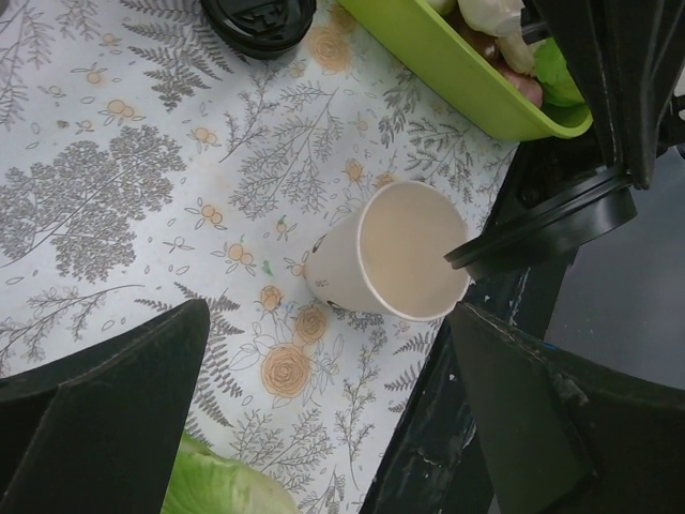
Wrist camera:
(1) What distance is pixel <663, 350> from the camera at? (Unit: centimetres) Digits only.
Solution: 57.2
(2) From where the camera sits, does pixel <240, 194> lie nearer than pixel <553, 332>? Yes or no?
Solution: yes
(3) Taking depth into account, what's the distance between pixel <197, 45> and pixel <71, 366>? (Unit: centimetres) Digits only.
Solution: 31.6
